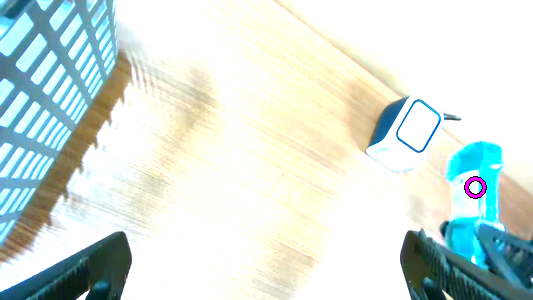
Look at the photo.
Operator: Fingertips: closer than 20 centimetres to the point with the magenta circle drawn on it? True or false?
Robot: False
